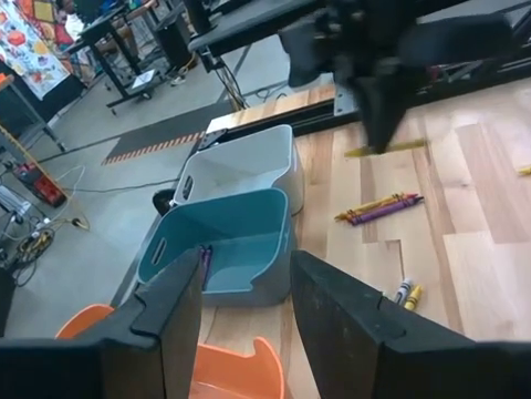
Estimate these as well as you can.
Input: If you pull the purple crayon at [384, 211] toward the centre of the photo, on which side of it are you, right or left?
Output: Left.
Input: If fog creeps into the image from the bottom edge, which of the yellow crayon at [414, 295] or the purple crayon at [384, 211] is swallowed first?
Output: The yellow crayon.
Input: With a dark bar growing down from the image's top, would the yellow crayon at [414, 295] stay uncovered longer than the purple crayon at [384, 211]?
Output: Yes.
